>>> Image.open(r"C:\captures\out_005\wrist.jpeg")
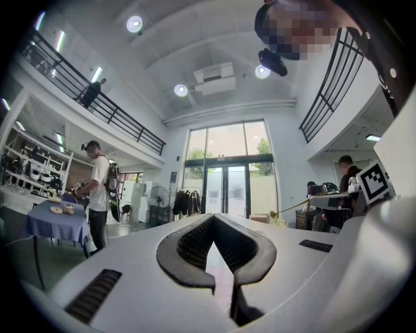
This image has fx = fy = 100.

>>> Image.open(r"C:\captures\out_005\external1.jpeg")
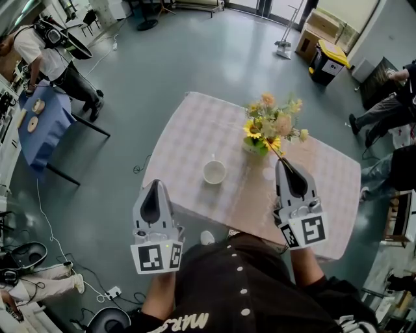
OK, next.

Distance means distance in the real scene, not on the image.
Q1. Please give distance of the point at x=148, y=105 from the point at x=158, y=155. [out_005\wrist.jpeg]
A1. 7.4 feet

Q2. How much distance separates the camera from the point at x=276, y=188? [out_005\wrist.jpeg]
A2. 9.0 feet

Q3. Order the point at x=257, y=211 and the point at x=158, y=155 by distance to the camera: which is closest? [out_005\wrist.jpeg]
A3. the point at x=257, y=211

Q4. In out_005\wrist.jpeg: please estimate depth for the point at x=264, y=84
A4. 10.4 feet

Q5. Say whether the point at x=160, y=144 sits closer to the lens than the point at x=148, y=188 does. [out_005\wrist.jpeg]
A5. nope

